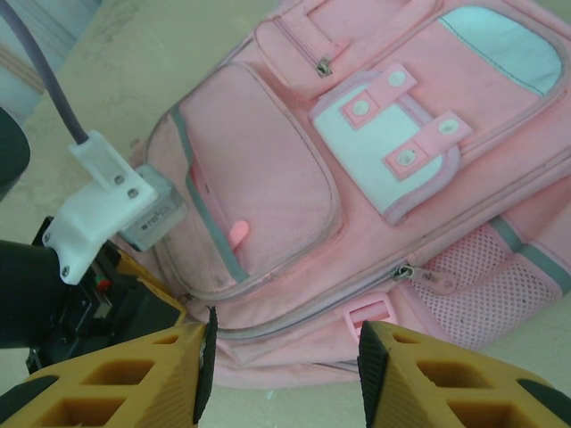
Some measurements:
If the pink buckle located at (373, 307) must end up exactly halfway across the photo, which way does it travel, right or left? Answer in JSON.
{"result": "left"}

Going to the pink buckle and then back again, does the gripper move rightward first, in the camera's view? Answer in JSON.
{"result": "yes"}

